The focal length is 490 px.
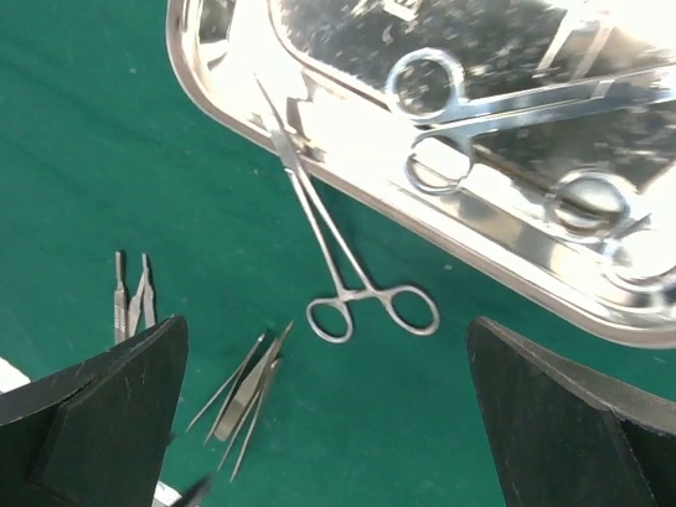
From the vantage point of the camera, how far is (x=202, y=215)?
0.859 feet

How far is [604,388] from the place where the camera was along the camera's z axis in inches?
3.46

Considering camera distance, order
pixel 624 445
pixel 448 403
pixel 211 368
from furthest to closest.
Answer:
pixel 211 368
pixel 448 403
pixel 624 445

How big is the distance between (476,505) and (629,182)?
0.186m

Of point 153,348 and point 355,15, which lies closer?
point 153,348

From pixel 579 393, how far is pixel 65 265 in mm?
346

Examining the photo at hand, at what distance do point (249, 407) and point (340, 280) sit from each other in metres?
0.123

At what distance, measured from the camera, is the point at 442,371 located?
0.236 m

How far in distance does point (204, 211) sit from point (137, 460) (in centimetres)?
16.9

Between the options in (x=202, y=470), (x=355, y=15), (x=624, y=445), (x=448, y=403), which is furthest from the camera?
(x=202, y=470)

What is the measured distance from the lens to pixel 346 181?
217mm

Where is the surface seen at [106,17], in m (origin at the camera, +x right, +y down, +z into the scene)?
(-0.113, -0.114, 0.236)

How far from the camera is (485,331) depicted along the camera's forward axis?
0.432 ft

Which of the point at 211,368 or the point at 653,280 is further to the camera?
the point at 211,368

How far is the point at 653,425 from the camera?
0.215ft

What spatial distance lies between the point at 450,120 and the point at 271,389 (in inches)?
7.56

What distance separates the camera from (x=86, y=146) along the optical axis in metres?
0.278

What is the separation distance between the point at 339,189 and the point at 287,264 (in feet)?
0.175

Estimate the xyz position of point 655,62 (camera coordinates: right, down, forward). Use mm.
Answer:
(100, -60, 154)

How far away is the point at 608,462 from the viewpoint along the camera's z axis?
74 mm

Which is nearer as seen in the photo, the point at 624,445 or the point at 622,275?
the point at 624,445

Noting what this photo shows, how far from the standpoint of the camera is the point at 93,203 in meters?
0.296

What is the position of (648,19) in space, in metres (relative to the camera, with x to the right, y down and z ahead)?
(0.095, -0.072, 0.151)
